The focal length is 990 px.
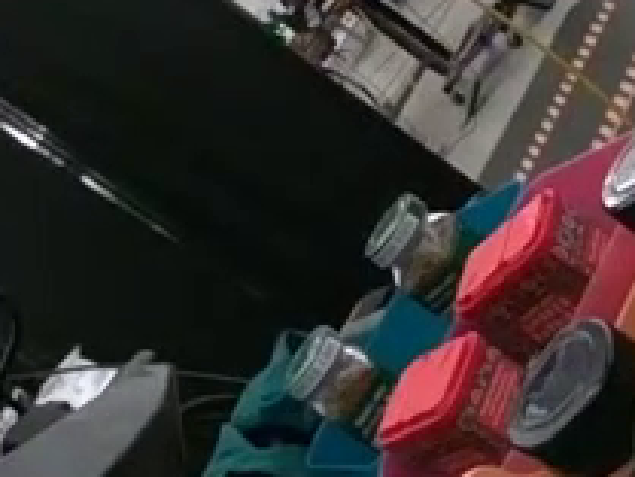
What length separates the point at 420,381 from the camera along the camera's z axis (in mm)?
444

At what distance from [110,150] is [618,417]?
2497 millimetres

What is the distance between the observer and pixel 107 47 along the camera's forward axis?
103.70 inches

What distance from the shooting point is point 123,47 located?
2.64 m

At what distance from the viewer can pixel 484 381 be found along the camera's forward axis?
42.5 cm

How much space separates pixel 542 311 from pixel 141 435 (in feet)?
1.23

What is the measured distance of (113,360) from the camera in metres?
2.67

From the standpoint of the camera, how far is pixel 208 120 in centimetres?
265.8

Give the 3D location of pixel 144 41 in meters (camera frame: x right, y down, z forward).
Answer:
(-0.462, -0.529, 2.638)

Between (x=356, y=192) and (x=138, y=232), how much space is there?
60.4 centimetres

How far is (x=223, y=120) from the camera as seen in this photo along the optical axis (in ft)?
8.73

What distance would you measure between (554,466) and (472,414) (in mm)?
157

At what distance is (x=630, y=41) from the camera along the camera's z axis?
3.67m

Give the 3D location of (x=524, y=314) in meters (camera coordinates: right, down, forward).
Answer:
(0.095, 0.035, 0.449)

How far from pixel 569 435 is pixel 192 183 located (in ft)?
8.05

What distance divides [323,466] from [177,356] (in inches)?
84.30

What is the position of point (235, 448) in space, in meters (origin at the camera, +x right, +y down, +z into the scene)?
(-0.061, 0.157, 0.735)

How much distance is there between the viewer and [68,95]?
263.9cm
